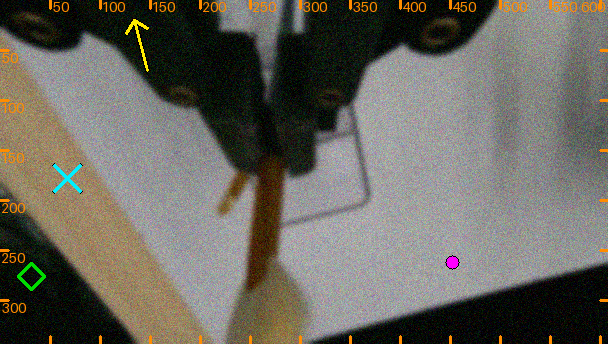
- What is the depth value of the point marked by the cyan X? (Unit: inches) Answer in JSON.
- {"result_in": 12.3}
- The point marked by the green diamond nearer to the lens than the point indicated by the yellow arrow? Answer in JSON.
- {"result": false}
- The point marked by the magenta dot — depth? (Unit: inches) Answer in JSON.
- {"result_in": 13.8}
